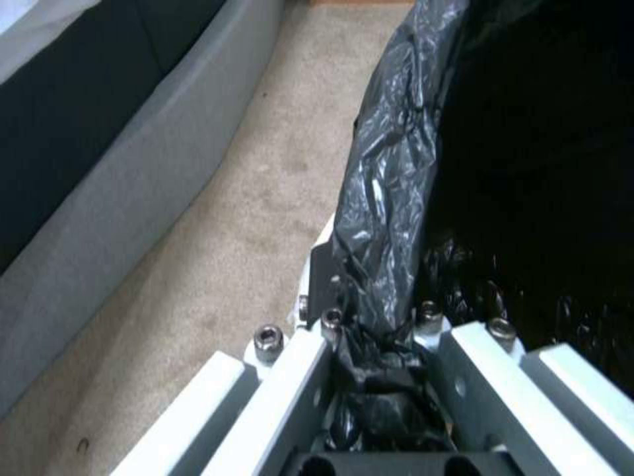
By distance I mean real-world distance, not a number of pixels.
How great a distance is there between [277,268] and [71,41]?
0.375 metres

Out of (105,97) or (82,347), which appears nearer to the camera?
(105,97)

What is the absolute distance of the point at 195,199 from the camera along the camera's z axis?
27.61 inches

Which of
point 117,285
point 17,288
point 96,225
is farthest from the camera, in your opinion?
point 117,285

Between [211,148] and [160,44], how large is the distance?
0.194 m

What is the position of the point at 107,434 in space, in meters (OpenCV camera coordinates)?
(-0.307, 0.211, 0.476)

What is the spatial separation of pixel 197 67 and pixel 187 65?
0.018m

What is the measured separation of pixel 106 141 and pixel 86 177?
48 millimetres

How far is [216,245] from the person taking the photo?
636mm

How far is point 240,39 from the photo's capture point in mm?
737

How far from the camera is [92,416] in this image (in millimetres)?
491

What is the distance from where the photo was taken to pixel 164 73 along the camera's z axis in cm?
55.9

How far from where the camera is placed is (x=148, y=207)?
0.594m

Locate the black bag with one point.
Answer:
(396, 198)

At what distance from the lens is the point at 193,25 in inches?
24.03

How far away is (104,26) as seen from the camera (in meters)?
0.426

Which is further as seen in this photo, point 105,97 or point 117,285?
point 117,285

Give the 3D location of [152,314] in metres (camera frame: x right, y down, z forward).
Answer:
(-0.288, 0.094, 0.570)
